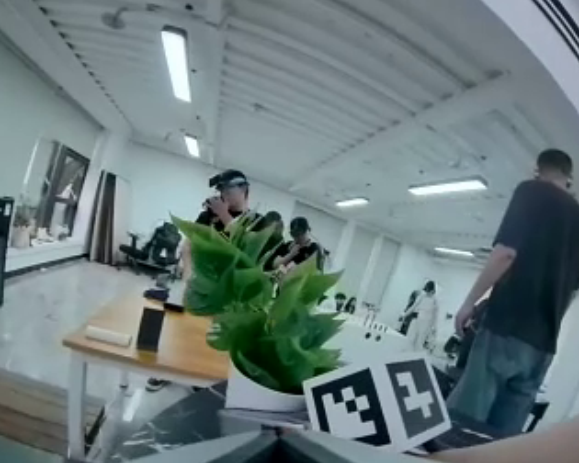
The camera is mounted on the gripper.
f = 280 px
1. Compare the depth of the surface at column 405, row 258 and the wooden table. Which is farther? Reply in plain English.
Given the surface at column 405, row 258 and the wooden table, the farther one from the lens is the surface at column 405, row 258.
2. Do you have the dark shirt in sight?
Yes.
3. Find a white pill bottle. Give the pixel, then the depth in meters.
No white pill bottle in view, so I can't say.
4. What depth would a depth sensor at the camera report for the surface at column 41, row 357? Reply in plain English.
Seen from the camera, the surface at column 41, row 357 lies at a depth of 1.52 meters.
